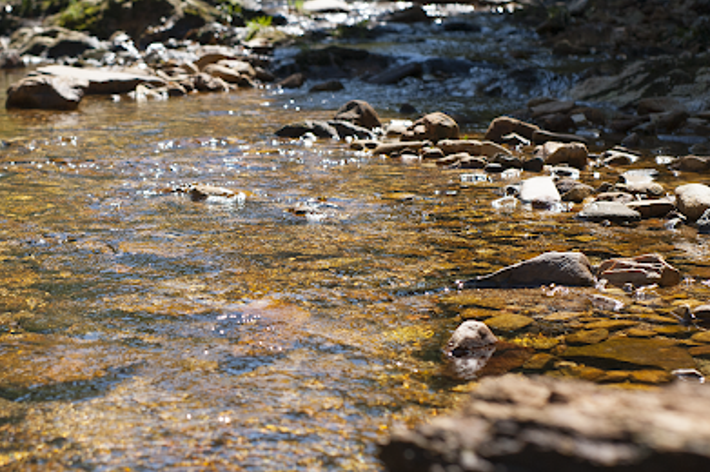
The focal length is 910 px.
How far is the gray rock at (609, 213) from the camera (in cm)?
502.0
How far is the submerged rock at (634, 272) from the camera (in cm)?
393.7
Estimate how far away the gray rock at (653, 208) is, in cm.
507.8
